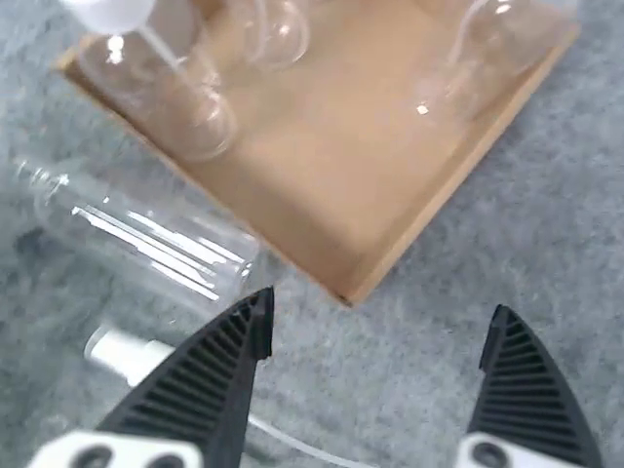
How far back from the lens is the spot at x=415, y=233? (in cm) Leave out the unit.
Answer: 16.9
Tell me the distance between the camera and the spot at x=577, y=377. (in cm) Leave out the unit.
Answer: 22.1
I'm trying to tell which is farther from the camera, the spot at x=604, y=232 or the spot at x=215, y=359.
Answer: spot at x=604, y=232
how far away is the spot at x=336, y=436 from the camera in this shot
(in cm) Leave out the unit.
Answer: 21.3
